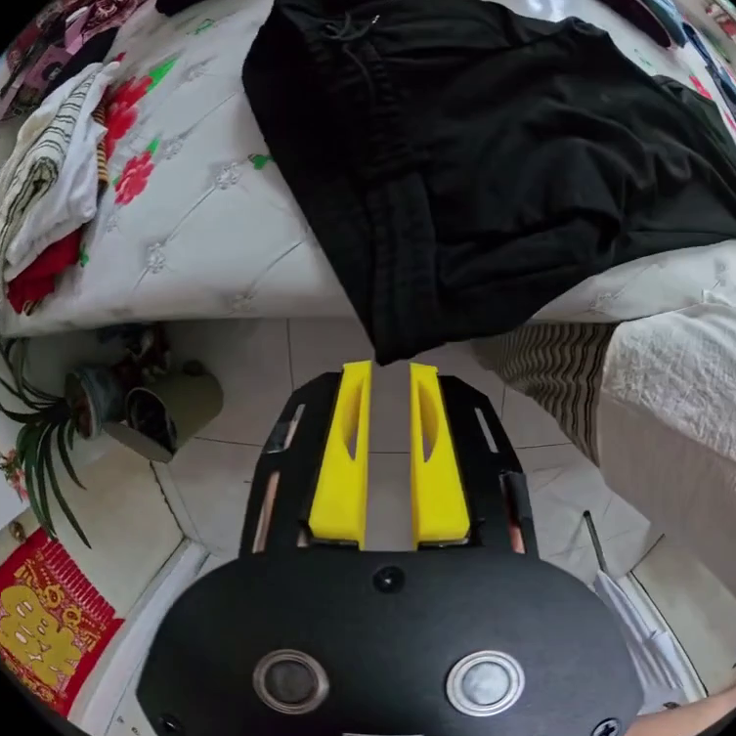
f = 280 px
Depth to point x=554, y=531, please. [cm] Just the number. 107.9
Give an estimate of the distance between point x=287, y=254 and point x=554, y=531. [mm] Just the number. 1650
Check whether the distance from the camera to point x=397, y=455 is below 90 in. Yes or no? Yes.
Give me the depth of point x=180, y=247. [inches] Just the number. 8.3
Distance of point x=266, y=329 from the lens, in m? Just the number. 0.982
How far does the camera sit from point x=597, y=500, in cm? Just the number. 102.2
